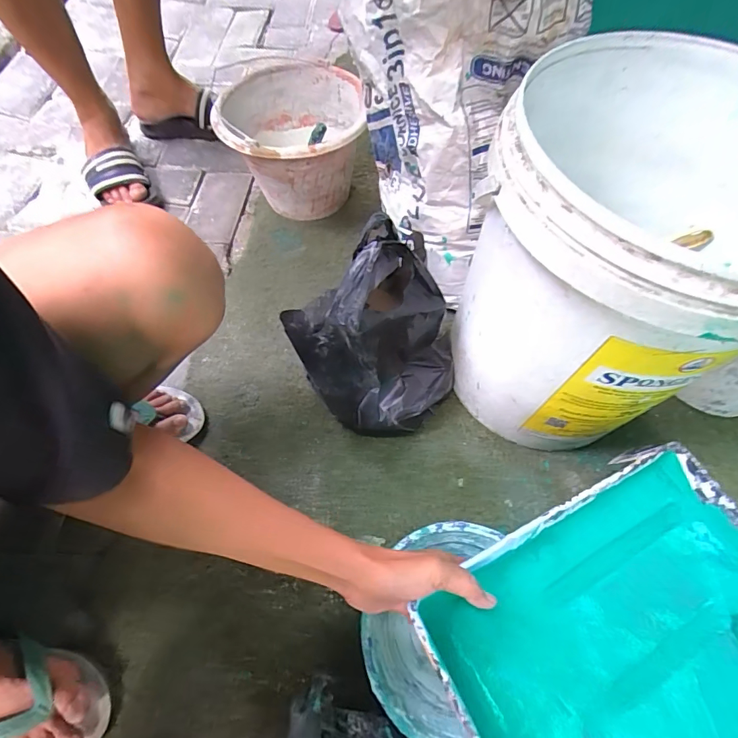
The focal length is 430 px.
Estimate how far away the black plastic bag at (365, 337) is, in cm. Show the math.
Endpoints: (425, 250), (306, 376)
True span ≈ 20.4 cm
Apparent span = √((425 - 306)² + (376 - 250)²) = 173 px
Distance from the camera = focal length × true span / apparent span = 430 × 20.4 / 173 = 50.7 cm
